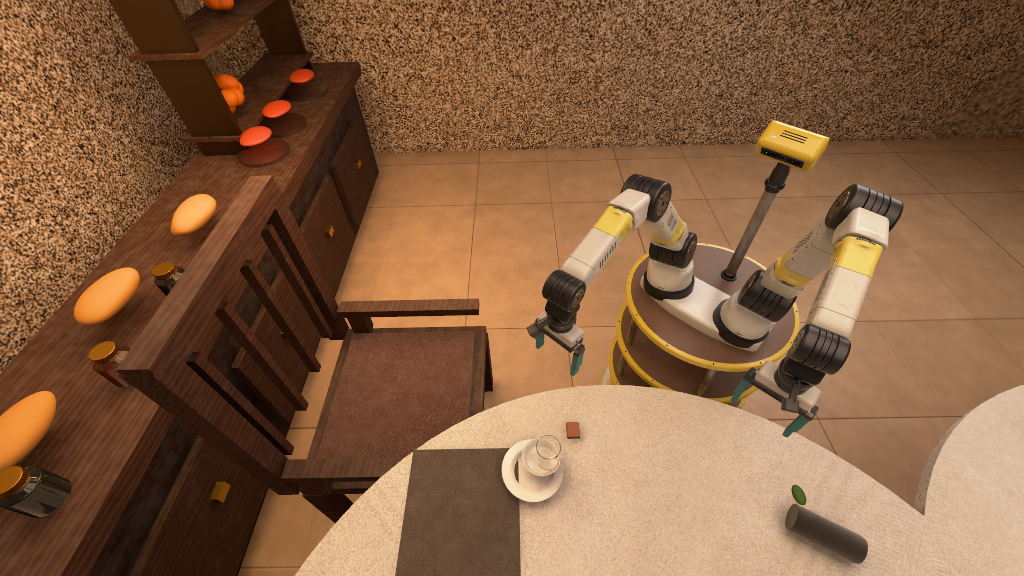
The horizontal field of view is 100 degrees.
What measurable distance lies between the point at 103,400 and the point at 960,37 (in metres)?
5.493

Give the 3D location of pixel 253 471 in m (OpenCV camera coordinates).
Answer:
(-0.804, 0.571, 1.352)

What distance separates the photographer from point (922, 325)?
252.6 centimetres

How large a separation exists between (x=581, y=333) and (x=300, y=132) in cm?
223.2

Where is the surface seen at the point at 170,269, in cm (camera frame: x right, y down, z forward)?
(-121.9, -6.6, 155.1)

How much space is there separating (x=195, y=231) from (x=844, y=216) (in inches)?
91.12

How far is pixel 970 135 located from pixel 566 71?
12.069 feet

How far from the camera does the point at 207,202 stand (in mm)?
1816

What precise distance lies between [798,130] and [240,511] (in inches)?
90.71

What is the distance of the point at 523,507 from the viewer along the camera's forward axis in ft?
3.969

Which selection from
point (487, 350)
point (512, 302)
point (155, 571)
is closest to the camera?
point (155, 571)

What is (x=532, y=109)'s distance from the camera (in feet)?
11.964

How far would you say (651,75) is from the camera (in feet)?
11.315

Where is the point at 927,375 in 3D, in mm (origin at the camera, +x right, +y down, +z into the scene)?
(2207, 465, 2309)

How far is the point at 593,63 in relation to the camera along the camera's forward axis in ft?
11.083

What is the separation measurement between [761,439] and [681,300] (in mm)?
481

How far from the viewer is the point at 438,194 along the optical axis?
3.498 m

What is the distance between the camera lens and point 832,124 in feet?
12.358

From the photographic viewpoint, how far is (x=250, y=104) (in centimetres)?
248.9

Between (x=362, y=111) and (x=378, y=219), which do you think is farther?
(x=362, y=111)

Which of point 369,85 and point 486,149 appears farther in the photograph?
point 486,149

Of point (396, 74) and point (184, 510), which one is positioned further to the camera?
point (396, 74)

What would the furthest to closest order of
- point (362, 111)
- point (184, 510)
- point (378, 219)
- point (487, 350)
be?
1. point (362, 111)
2. point (378, 219)
3. point (487, 350)
4. point (184, 510)
